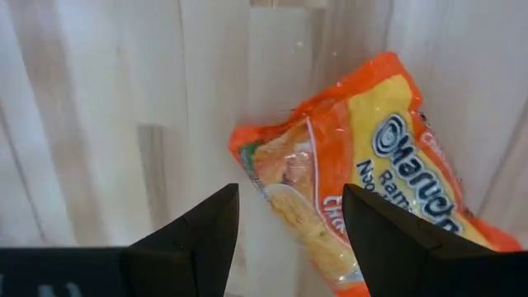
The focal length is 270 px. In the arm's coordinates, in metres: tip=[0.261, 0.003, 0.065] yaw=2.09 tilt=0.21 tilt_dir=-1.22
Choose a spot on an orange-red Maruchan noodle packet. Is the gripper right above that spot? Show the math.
Orange-red Maruchan noodle packet: pixel (355, 137)
Going straight down, the gripper lands at: (302, 156)
Error right in the picture ~ 0.027 m
Error up in the picture ~ 0.015 m
Picture right, in the arm's axes = (cos(yaw), sin(yaw)) = (cos(2.09), sin(2.09)) = (-0.496, 0.868)
Picture up, in the arm's axes = (-sin(yaw), cos(yaw)) = (-0.868, -0.496)
Move = error right * picture right + error up * picture up = 0.027 * (-0.496, 0.868) + 0.015 * (-0.868, -0.496) = (-0.026, 0.016) m
Goal = tip + move = (0.261, 0.003) + (-0.026, 0.016) = (0.235, 0.019) m
Length of the move = sqrt((-0.026)**2 + 0.016**2) = 0.031 m
Lined up (within 0.02 m)? 0.031 >= 0.02, so no
